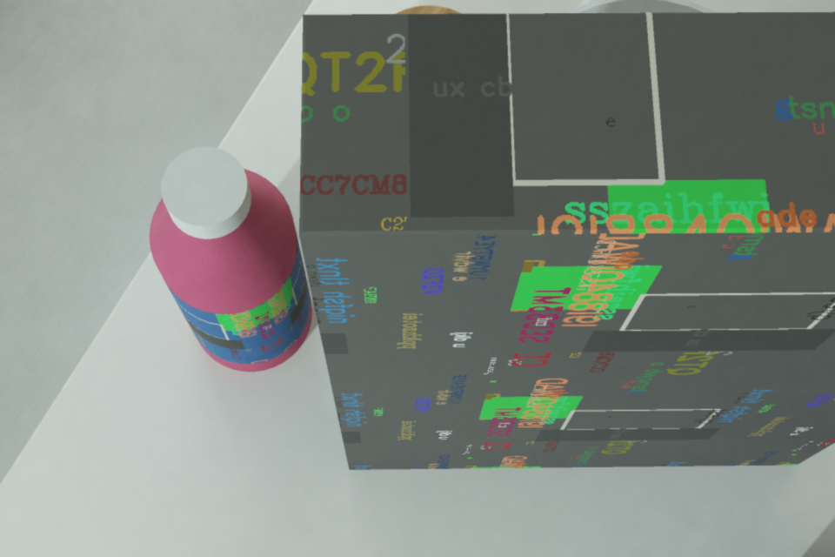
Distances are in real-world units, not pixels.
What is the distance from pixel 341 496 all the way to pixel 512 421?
0.407ft

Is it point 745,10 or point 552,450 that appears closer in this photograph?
point 552,450

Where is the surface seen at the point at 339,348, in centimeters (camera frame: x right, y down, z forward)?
(-2.3, 2.1, 37.8)

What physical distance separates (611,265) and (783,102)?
0.054 metres

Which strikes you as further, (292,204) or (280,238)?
(292,204)

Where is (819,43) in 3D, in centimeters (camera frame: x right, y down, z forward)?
(9.4, -5.5, 30.2)

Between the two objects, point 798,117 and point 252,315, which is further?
point 252,315

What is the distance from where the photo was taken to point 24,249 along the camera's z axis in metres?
1.515

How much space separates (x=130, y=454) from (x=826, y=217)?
0.376 m

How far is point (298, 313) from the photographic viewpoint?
55.5 cm

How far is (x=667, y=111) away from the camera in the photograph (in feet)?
0.970

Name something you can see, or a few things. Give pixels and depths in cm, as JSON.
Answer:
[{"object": "box", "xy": [572, 236], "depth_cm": 28.8}]

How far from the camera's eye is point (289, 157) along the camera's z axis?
62.4 cm

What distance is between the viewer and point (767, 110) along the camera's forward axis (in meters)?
0.296

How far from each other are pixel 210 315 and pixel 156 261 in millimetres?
32

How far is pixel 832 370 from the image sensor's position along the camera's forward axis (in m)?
0.411

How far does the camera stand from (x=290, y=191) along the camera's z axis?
61.8cm

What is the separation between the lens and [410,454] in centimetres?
54.2
